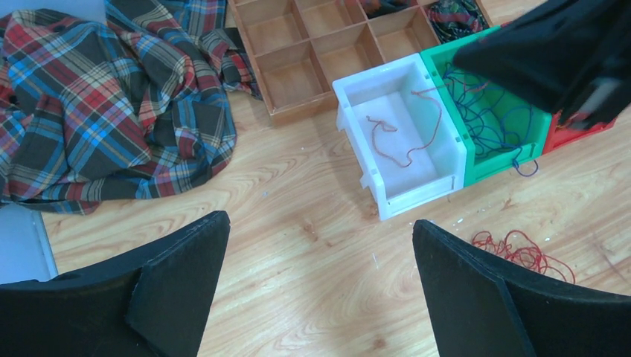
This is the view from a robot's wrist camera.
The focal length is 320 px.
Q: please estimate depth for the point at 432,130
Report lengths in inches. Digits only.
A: 16.9
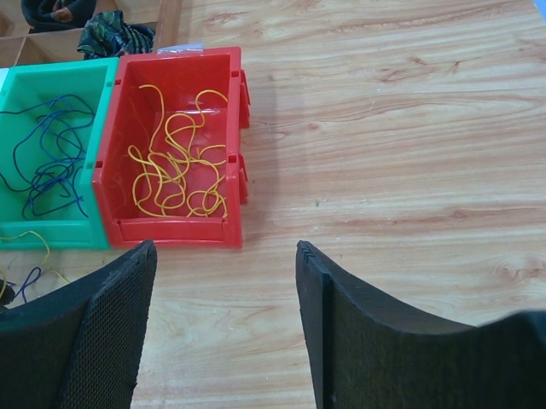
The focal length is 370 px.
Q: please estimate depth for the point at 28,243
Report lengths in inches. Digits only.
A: 12.5
